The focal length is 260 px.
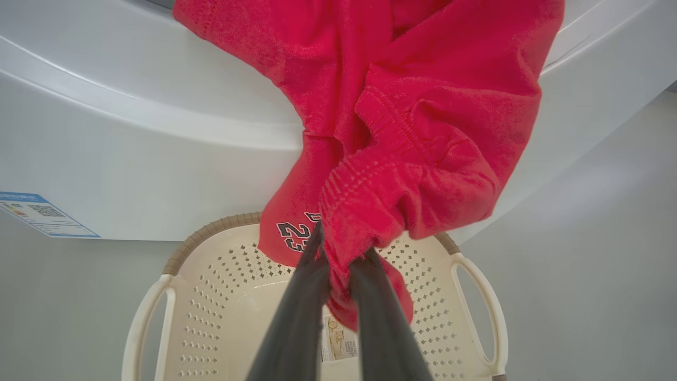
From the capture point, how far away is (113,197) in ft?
0.843

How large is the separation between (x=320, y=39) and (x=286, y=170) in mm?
125

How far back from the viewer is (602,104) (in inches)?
7.21

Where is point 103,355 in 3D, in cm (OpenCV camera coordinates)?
(-28.1, 20.3, 28.9)

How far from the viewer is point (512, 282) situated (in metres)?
0.435

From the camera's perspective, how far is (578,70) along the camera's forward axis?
0.524ft

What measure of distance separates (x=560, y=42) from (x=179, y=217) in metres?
0.378

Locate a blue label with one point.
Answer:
[42, 215]

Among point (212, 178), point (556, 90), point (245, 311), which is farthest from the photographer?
point (245, 311)

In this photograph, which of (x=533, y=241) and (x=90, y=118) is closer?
(x=90, y=118)

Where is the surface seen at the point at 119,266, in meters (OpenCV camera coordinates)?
(-0.305, 0.113, 0.347)

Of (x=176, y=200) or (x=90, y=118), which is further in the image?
(x=176, y=200)

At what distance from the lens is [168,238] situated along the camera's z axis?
351 millimetres

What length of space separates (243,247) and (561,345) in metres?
0.505

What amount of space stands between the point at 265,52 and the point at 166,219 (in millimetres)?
261

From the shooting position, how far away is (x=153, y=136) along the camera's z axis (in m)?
0.194

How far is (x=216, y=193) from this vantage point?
10.25 inches

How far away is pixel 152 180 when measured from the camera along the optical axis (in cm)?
23.7
